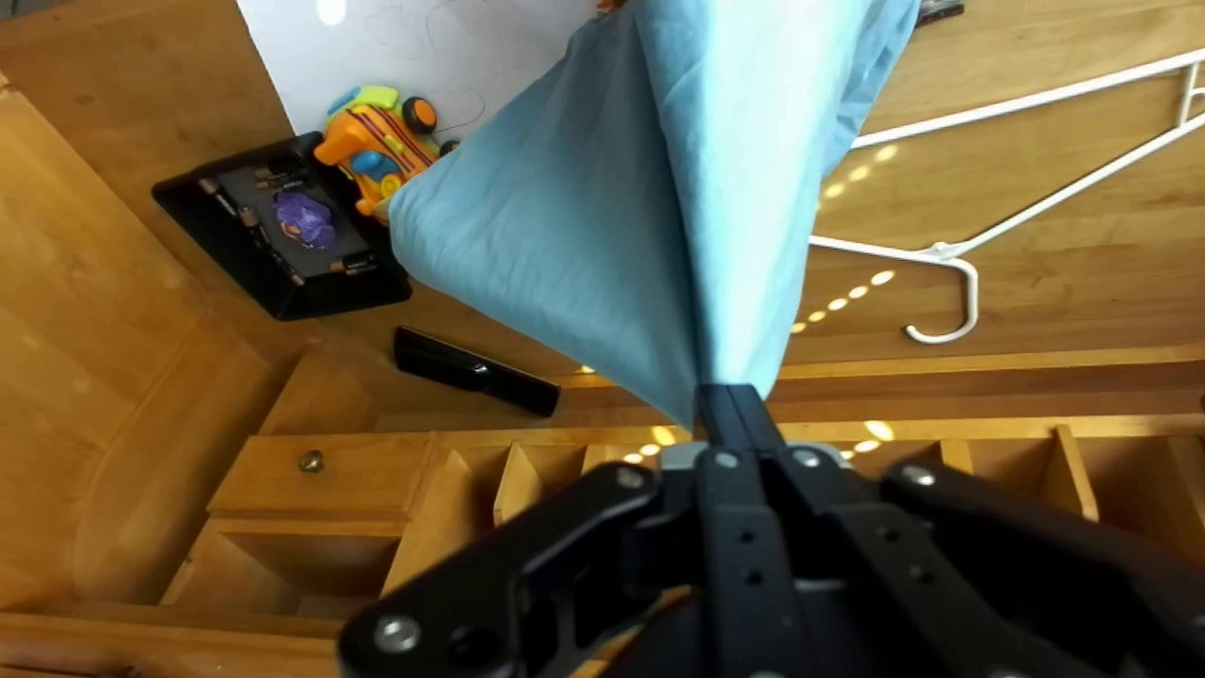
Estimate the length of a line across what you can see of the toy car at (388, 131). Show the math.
Physical size: about 8.2 cm
Edges: (349, 176), (418, 97)
Apparent size = sqrt((418 - 349)^2 + (176 - 97)^2) = 105 px
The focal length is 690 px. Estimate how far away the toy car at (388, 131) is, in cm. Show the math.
Distance = focal length * physical size / apparent size = 690 * 8.2 / 105 = 53.9 cm
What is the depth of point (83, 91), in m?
0.588
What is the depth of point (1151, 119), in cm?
47.5
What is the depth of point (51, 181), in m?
0.617
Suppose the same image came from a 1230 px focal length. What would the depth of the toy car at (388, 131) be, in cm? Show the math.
Distance = focal length * physical size / apparent size = 1230 * 8.2 / 105 = 96.1 cm
